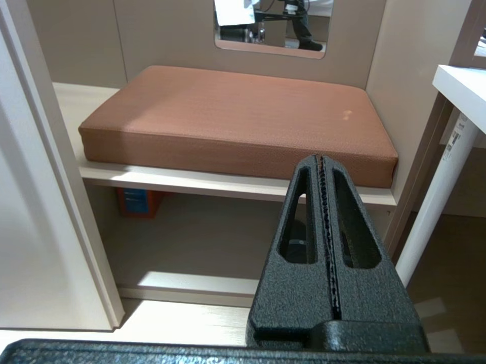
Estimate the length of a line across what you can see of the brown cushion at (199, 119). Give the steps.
True size ≈ 65.3 cm
Edge pixels: (96, 110), (388, 137)
Size in pixels = √((388 − 96)² + (137 − 110)²) = 293 px
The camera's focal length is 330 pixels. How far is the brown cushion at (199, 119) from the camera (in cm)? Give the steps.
Distance from the camera = focal length × true size / size in pixels = 330 × 65.3 / 293 = 73.5 cm
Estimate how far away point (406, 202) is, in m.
0.690
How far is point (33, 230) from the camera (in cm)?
62.8
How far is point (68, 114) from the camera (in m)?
0.872
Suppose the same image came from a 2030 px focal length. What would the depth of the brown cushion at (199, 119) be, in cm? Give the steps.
Distance from the camera = focal length × true size / size in pixels = 2030 × 65.3 / 293 = 452.4 cm
